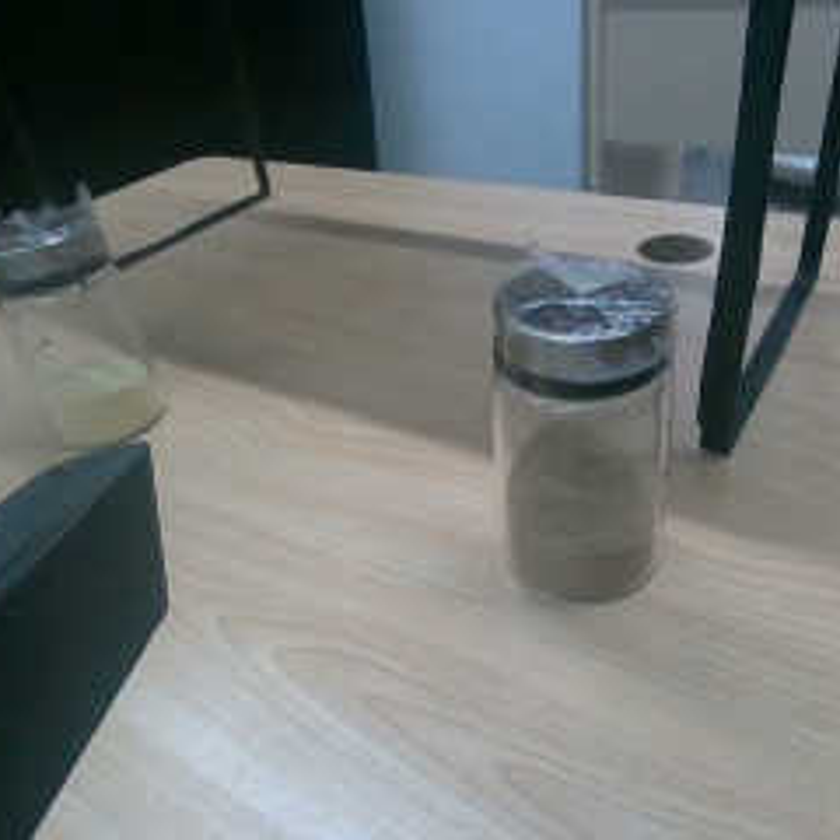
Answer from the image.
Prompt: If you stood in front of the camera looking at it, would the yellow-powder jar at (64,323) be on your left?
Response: no

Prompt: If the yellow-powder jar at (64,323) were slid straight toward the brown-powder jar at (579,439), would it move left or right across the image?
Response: right

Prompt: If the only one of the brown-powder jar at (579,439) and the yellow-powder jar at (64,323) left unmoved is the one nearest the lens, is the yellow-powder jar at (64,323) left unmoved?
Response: no

